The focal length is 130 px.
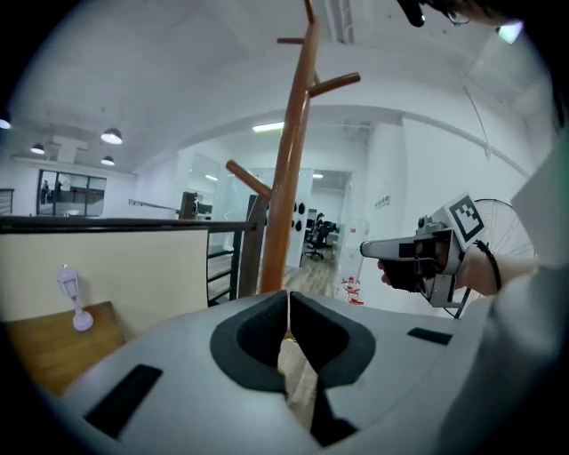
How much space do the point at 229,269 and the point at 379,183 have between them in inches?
79.76

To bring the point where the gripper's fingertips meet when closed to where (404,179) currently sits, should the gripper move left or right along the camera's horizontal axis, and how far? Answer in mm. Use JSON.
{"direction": "right", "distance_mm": 928}

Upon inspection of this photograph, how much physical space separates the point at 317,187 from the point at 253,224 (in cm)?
419.1

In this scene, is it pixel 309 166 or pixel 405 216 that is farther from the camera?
pixel 309 166

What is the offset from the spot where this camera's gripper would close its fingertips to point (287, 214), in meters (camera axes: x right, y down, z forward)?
(-0.007, -0.069, 0.060)

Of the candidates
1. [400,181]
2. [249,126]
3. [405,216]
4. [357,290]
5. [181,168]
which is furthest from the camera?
[181,168]

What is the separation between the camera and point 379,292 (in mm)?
1031

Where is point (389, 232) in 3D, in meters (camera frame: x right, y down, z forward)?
(0.939, 0.052, 1.046)

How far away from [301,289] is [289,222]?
7.193 feet

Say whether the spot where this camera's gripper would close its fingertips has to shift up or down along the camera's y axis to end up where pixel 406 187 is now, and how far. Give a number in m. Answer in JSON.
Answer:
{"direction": "up", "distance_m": 0.353}

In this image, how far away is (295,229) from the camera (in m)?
3.17

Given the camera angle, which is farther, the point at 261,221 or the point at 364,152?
the point at 364,152

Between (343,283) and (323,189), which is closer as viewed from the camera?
(343,283)

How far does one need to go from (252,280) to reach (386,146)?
2196 millimetres

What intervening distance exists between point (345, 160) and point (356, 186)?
2.143 feet

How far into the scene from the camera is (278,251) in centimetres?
17.2

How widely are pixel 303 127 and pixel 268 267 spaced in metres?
0.20

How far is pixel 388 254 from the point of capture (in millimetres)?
164

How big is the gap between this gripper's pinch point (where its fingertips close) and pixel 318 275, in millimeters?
2886

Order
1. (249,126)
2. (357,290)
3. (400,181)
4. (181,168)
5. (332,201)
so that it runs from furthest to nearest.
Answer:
(332,201) → (181,168) → (249,126) → (357,290) → (400,181)

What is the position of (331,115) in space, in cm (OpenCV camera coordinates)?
(43.3, -107.6, 104.9)

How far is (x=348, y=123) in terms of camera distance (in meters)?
2.04

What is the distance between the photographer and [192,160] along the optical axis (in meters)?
2.56

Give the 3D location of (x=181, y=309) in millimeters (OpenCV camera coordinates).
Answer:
(-563, 448, 545)

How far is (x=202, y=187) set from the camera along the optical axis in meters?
3.72

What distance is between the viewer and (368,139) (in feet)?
7.71

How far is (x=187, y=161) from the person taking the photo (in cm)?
244.8
